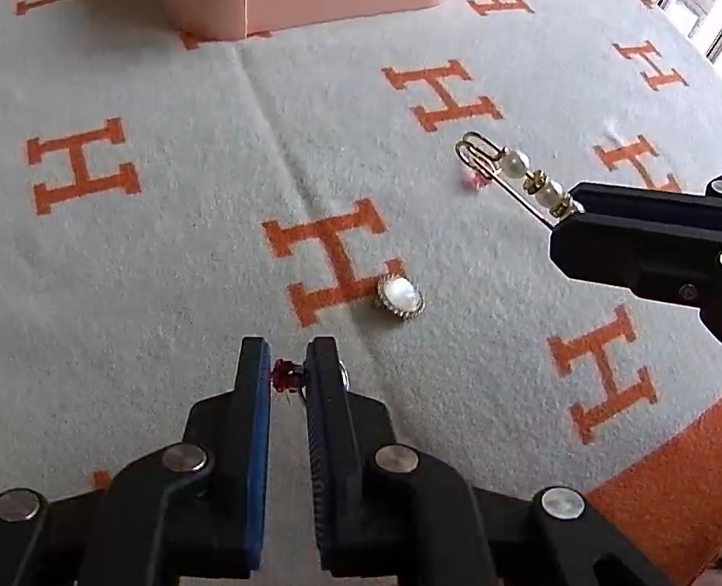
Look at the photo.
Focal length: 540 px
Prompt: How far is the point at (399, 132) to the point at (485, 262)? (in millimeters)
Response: Close to 71 mm.

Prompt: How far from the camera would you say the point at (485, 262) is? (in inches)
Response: Maybe 8 in.

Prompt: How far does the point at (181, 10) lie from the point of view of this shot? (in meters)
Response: It's roughly 0.23 m from the lens.

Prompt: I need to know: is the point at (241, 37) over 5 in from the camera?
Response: Yes.

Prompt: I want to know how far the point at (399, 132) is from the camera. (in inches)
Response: About 9 in.

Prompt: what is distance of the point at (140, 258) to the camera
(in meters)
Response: It's about 0.19 m away.

